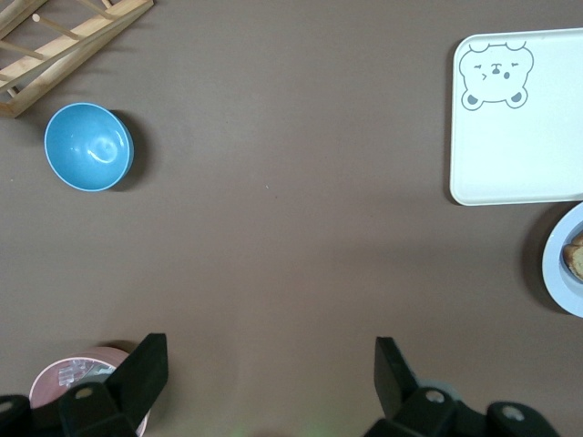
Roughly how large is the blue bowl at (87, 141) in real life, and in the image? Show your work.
Actual span ≈ 13.3 cm
Edge pixels: (58, 175), (116, 117)
Span in the image = sqrt((116 - 58)^2 + (175 - 117)^2) = 82 px
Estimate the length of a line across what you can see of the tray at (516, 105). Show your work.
Actual span ≈ 26.7 cm
Edge pixels: (516, 33), (516, 202)
Span in the image = 202 - 33 = 169 px
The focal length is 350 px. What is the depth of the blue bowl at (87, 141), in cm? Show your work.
Depth = focal length * actual span / span in the image = 350 * 13.3 / 82 = 56.8 cm
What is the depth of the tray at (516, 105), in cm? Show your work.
Depth = focal length * actual span / span in the image = 350 * 26.7 / 169 = 55.3 cm
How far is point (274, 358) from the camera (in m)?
0.657
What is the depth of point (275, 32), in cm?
55.7
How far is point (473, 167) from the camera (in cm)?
58.3
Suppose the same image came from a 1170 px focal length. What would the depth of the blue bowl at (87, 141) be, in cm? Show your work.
Depth = focal length * actual span / span in the image = 1170 * 13.3 / 82 = 189.8 cm
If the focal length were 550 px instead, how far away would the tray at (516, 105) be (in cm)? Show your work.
Depth = focal length * actual span / span in the image = 550 * 26.7 / 169 = 86.9 cm
